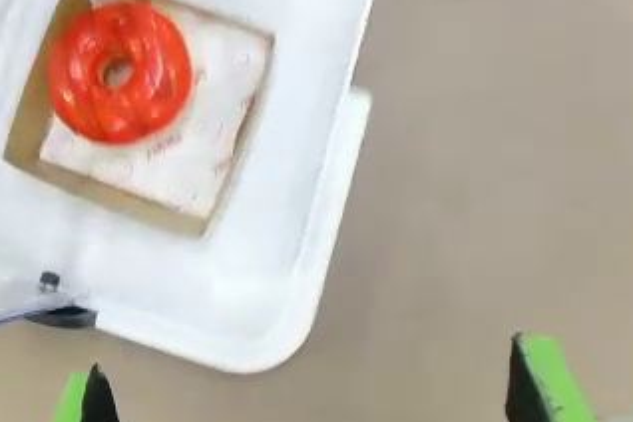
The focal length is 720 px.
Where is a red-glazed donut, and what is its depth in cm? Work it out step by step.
Position in the image: (130, 40)
Endpoints: (48, 72), (192, 72)
Apparent size = 192 - 48 = 144 px
True size ≈ 8.5 cm
Distance = focal length × true size / apparent size = 720 × 8.5 / 144 = 42.5 cm
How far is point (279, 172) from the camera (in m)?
0.434
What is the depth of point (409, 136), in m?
0.443
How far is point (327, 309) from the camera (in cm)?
43.4
